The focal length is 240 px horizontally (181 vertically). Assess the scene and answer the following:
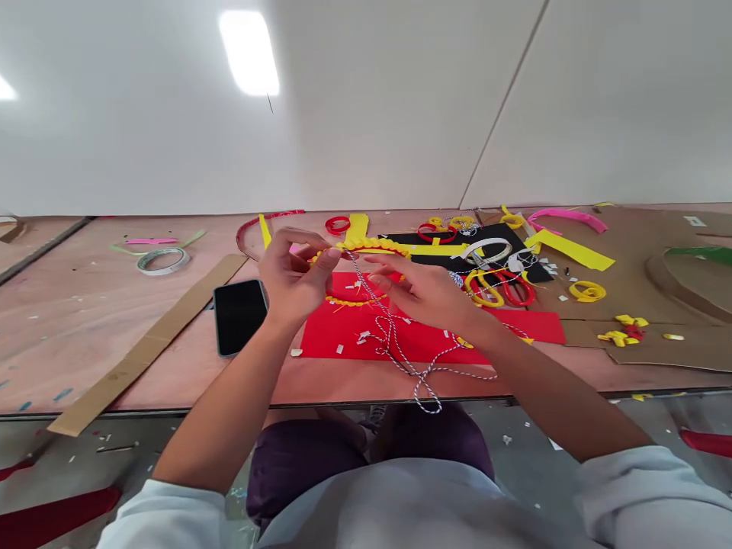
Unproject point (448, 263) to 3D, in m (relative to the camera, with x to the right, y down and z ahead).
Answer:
(0.168, -0.030, 0.502)

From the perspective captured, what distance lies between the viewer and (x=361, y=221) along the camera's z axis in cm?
60.5

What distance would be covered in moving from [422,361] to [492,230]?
0.444 metres

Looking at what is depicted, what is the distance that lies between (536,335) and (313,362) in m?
0.344

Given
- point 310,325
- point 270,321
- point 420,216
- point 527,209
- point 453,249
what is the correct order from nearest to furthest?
point 270,321, point 310,325, point 453,249, point 420,216, point 527,209

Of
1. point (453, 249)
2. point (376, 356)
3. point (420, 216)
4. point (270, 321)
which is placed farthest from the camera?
point (420, 216)

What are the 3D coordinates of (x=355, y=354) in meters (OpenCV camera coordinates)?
(-0.016, 0.154, 0.350)

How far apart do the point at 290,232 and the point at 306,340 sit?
0.773ft

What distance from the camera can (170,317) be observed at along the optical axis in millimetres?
390

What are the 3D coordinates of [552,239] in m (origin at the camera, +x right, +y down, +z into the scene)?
(0.408, -0.101, 0.541)

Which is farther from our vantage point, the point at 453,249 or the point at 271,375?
the point at 453,249

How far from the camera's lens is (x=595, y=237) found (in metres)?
0.577

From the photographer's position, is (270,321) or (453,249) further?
(453,249)

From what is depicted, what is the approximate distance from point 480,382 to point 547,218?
58.8 cm

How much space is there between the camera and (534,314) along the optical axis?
0.407 m

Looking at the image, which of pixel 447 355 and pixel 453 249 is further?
pixel 453 249

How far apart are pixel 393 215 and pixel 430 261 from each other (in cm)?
21.1

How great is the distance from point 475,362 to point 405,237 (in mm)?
361

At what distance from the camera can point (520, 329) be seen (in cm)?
38.8

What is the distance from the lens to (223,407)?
238 millimetres

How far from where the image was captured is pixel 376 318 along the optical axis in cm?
39.1

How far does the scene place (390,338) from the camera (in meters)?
0.369

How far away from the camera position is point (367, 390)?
31.4cm
